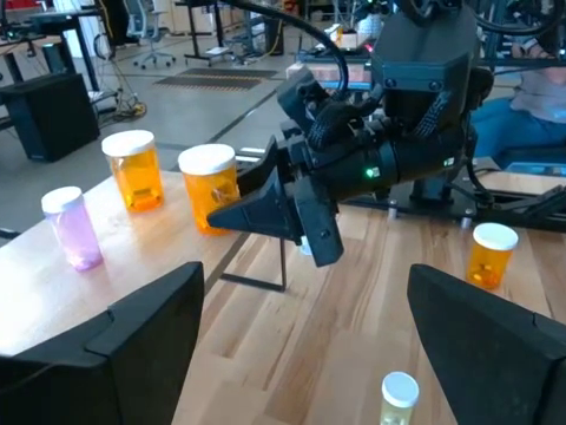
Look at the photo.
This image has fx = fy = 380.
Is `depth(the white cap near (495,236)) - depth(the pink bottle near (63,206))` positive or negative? positive
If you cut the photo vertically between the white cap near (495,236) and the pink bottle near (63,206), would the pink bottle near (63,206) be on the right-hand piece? no
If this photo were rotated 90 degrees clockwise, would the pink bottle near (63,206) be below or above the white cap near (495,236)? above
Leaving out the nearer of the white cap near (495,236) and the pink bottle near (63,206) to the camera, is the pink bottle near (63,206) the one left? no
